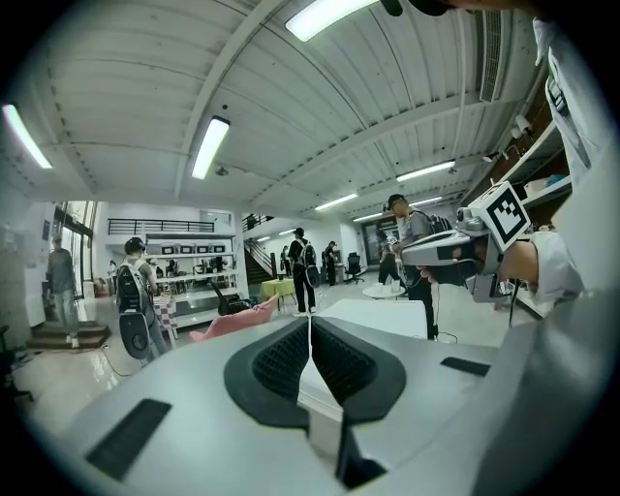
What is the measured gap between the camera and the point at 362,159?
2.726 m

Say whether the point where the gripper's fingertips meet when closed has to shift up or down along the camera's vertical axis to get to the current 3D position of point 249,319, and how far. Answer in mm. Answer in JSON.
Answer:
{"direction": "down", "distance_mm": 469}

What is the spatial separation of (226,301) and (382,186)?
15.278 feet

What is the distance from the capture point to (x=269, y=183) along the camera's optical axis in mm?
3322

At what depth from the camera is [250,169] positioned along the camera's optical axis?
261.3 centimetres

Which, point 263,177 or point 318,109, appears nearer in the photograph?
point 318,109

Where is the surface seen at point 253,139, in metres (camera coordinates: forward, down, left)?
(1.869, -1.619, 0.836)

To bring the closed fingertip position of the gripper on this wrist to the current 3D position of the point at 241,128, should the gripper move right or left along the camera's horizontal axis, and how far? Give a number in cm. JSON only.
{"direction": "left", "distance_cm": 93.3}

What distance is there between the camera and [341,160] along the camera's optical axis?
8.989 ft

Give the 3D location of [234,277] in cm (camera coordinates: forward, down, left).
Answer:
(370.0, 86.5, 199.2)

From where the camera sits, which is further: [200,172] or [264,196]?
[264,196]

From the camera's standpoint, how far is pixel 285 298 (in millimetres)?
4415

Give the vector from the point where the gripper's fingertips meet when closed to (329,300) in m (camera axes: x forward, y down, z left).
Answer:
(3.693, 1.435, -0.565)

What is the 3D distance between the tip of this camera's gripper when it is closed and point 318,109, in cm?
230.8

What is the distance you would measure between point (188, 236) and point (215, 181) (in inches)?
51.89

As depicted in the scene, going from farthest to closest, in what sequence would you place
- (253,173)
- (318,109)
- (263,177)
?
(263,177)
(253,173)
(318,109)

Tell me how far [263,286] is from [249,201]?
8.162 ft

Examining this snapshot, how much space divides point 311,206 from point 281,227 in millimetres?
1419

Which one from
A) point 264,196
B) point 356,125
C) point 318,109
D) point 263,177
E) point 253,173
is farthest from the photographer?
point 264,196

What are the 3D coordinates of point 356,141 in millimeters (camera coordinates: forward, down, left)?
(2024, -1673, -763)

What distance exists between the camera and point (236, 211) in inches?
151.51

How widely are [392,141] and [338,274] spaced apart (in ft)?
15.912

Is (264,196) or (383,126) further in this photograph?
(264,196)

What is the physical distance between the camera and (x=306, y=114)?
1585 millimetres

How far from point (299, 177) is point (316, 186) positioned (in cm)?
105.0

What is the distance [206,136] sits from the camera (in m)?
1.202

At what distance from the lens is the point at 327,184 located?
12.373ft
